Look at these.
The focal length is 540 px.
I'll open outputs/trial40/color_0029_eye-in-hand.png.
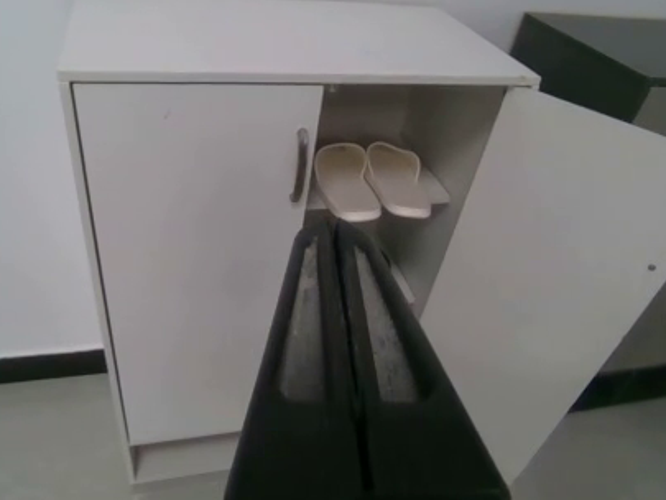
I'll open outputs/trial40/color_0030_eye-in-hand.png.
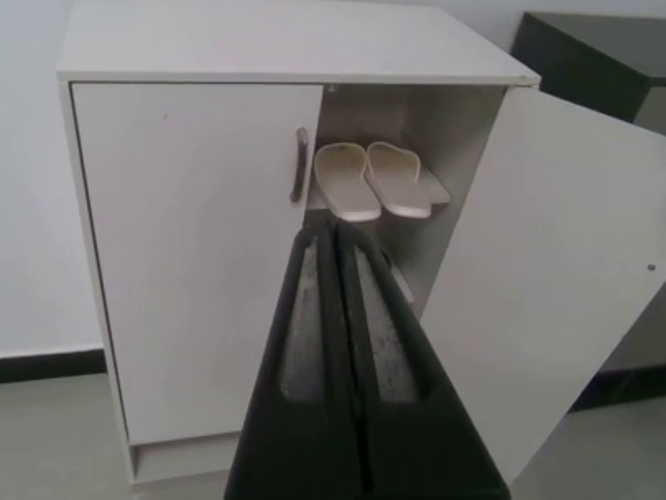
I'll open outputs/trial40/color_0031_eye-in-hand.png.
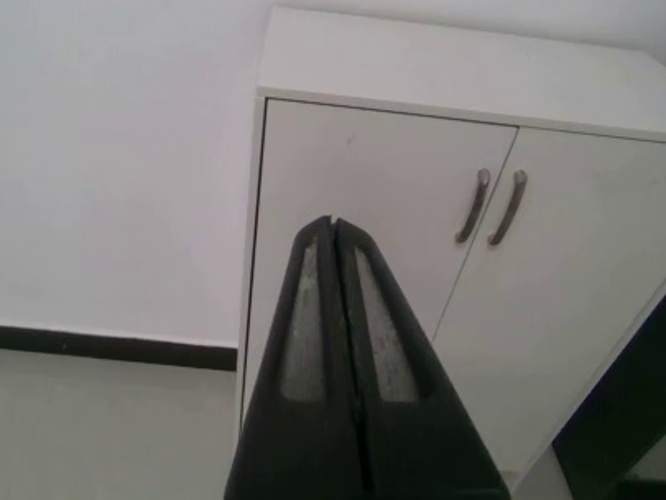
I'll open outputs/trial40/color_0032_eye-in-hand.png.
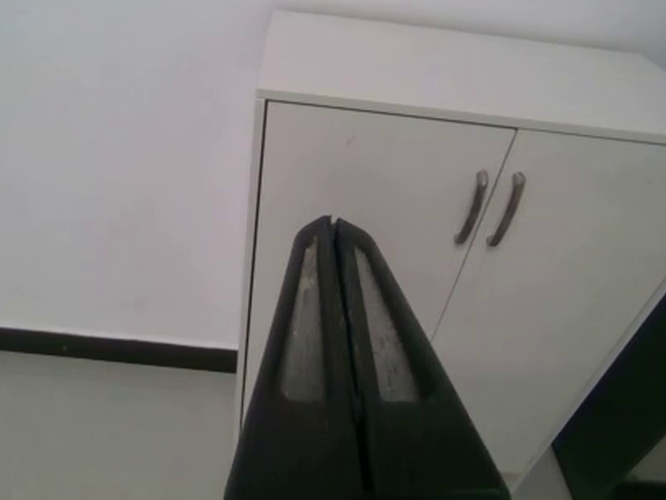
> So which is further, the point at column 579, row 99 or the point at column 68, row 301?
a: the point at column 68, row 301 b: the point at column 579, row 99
a
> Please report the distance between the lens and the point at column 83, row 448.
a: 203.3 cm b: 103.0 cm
b
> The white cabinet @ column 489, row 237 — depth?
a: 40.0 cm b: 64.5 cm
b
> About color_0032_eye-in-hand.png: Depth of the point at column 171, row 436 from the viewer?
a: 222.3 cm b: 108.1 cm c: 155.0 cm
b
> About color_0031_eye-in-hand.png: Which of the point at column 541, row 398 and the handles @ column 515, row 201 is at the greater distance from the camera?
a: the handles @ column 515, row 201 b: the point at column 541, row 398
b
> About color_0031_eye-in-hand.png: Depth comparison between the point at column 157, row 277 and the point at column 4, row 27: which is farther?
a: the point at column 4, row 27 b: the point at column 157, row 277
b
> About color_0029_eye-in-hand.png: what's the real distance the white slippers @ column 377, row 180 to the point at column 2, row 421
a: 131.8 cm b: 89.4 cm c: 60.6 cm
b
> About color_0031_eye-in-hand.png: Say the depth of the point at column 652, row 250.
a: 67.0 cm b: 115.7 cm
a
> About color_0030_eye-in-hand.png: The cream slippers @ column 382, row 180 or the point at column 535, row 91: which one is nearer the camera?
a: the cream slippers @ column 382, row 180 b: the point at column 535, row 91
b
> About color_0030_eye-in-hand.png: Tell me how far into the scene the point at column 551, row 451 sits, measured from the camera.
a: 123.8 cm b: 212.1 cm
a
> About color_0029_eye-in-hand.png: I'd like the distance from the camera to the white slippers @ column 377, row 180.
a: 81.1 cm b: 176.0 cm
a
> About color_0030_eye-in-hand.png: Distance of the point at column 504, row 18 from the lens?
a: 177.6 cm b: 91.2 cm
b
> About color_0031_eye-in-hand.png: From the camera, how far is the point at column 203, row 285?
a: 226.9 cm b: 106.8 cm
b
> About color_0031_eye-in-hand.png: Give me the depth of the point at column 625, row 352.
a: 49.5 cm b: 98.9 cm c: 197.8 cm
b
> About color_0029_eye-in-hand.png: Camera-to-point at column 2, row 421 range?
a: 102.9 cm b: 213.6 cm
a
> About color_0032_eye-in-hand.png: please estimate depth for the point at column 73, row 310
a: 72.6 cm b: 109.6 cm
b
